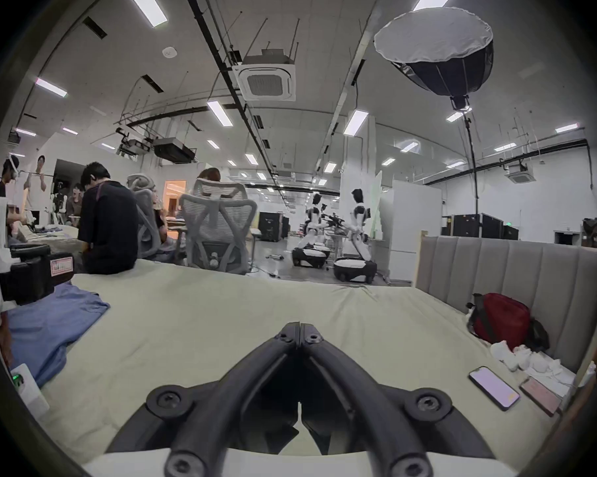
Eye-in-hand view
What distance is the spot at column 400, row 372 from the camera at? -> Along the camera's viewing axis, the spot at column 400, row 372 is 32 centimeters out.
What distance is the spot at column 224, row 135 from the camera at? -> Along the camera's viewing axis, the spot at column 224, row 135 is 650 centimeters out.
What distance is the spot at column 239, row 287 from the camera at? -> Along the camera's viewing axis, the spot at column 239, row 287 is 85 centimeters out.
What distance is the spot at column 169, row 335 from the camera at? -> Along the camera's viewing axis, the spot at column 169, row 335 is 38 centimeters out.
